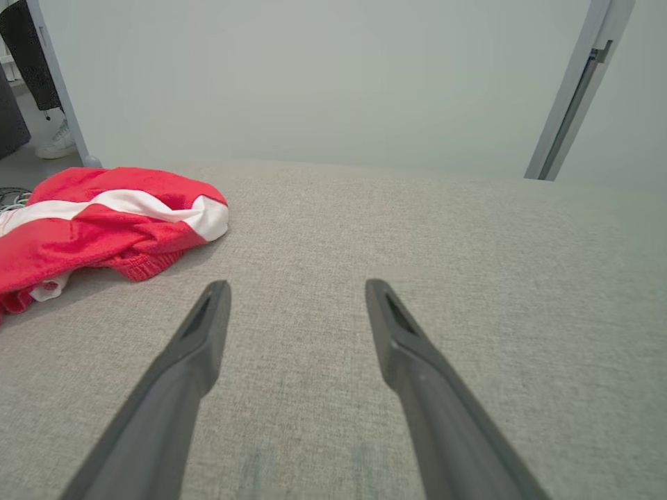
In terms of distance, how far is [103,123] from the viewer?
2.359ft

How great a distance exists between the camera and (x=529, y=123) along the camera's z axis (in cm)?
65.1

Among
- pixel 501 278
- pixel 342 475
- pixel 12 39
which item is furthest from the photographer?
pixel 12 39

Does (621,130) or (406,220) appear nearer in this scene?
(406,220)

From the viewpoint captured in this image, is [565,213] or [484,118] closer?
[565,213]

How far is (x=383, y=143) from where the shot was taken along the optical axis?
69.2 centimetres

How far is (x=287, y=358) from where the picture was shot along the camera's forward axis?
0.19 meters

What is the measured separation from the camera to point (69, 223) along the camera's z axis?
22.8 centimetres

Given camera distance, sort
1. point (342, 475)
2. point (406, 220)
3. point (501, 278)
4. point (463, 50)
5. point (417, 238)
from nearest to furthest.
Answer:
point (342, 475) < point (501, 278) < point (417, 238) < point (406, 220) < point (463, 50)

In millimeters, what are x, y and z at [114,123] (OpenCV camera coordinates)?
(-481, -282, 716)

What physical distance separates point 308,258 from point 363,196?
124 mm

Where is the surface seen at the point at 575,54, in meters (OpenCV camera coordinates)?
(0.396, -0.320, 0.581)

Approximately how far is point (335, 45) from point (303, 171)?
1.038ft

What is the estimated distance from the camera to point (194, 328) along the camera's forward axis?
0.08m

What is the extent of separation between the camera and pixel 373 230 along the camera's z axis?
0.965 feet

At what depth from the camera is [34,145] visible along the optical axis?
4.599ft

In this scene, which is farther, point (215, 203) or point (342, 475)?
point (215, 203)

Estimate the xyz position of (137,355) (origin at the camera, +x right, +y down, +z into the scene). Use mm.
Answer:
(-115, 62, 187)

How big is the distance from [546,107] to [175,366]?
74.9 cm

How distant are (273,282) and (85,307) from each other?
0.13 m

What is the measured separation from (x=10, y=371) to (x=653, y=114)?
92.8 cm

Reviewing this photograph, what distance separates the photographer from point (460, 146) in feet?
2.25

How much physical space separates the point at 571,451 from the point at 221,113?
727mm
